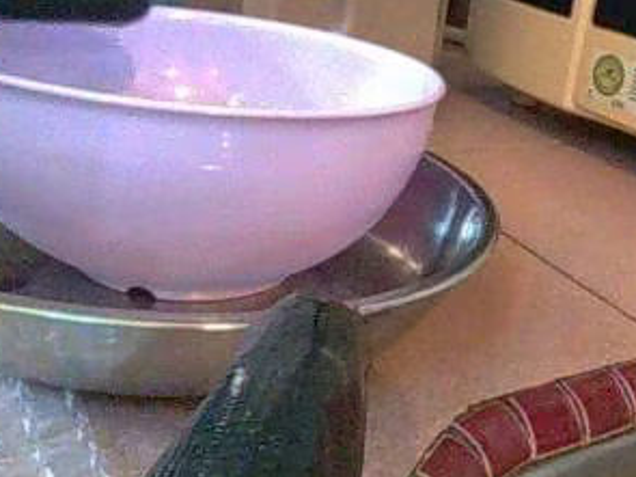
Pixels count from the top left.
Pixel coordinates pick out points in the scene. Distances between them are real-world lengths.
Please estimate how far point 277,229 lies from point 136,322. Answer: 0.053 metres
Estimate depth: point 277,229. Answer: 0.217 metres
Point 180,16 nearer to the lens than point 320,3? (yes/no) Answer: Yes
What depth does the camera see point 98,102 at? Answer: 0.189 metres
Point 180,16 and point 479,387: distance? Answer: 0.170 metres
